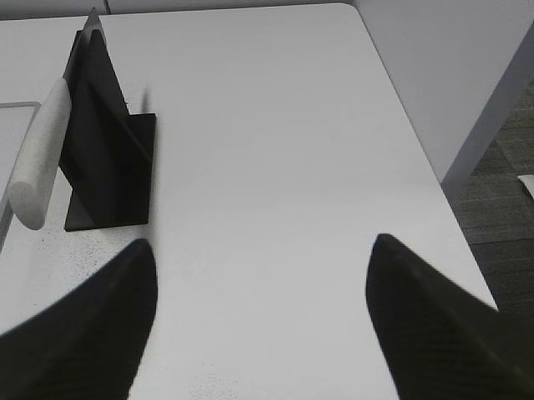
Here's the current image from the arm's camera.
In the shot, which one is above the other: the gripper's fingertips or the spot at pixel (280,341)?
the gripper's fingertips

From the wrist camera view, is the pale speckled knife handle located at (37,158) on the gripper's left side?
yes

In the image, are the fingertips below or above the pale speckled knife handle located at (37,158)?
below

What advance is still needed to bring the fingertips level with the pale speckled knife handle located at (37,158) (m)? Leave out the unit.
0.149

